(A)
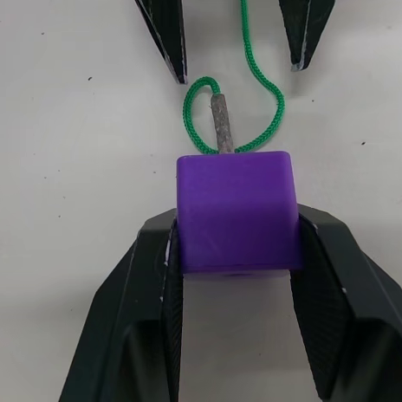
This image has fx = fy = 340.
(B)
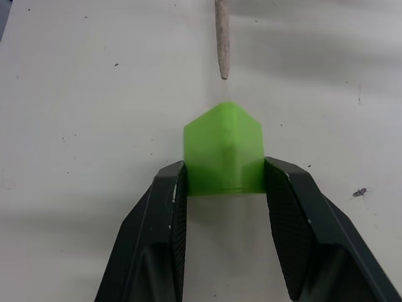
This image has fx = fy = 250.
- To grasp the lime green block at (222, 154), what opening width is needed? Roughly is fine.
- 0.03 metres
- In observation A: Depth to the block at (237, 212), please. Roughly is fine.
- 0.08 metres
